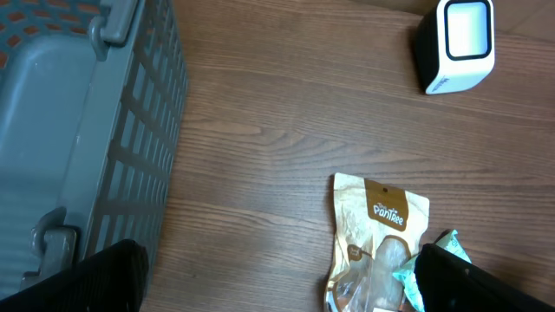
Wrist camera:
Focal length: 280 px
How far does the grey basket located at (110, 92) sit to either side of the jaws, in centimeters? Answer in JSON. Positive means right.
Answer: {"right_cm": -8.7}
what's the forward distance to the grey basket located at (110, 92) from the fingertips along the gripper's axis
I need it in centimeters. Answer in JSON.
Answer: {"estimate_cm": 7.5}
